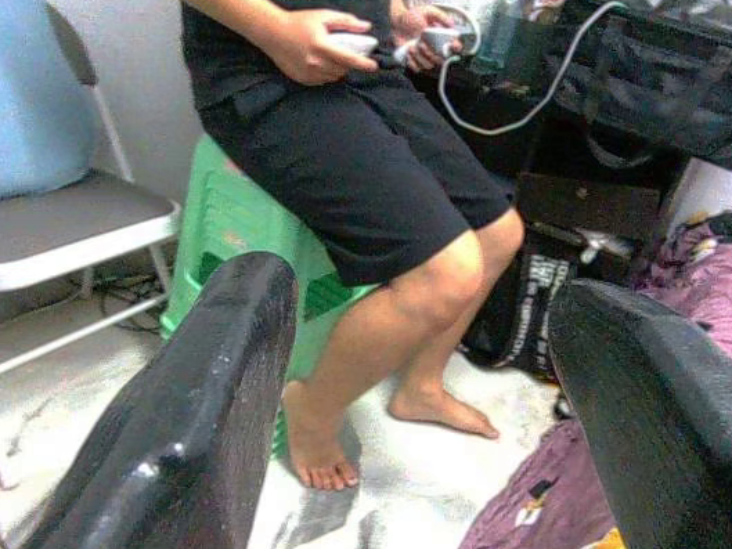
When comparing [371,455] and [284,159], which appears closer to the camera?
[284,159]

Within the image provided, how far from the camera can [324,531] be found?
2.982 ft

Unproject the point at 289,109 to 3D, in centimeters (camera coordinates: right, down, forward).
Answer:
(-9.8, -21.2, 72.1)

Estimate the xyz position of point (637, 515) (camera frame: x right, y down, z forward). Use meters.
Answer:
(0.037, 0.033, 0.075)

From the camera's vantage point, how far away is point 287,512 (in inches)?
36.42

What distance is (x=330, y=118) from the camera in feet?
2.361

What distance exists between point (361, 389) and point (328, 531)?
0.860ft

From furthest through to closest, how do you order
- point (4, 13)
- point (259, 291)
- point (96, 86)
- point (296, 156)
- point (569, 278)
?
point (569, 278) → point (96, 86) → point (4, 13) → point (296, 156) → point (259, 291)

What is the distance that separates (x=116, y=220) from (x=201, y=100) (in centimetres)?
26.6

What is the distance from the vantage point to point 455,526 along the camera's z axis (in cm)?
95.4

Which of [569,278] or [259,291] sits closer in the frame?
[259,291]

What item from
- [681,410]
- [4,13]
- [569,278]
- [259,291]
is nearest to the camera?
[681,410]

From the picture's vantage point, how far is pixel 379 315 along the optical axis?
0.742 metres

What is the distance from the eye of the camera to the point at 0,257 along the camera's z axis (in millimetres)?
788

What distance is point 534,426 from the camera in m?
1.181

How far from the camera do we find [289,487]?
3.156 feet

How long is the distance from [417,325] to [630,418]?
65.5 cm

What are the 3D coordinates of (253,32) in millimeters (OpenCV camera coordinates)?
(-136, -295, 679)

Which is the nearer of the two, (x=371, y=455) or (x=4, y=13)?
(x=4, y=13)

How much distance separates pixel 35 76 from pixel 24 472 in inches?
24.36

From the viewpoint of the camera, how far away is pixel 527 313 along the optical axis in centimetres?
124.3

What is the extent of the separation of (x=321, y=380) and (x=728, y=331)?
0.662 meters

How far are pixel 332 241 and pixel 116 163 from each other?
21.27 inches
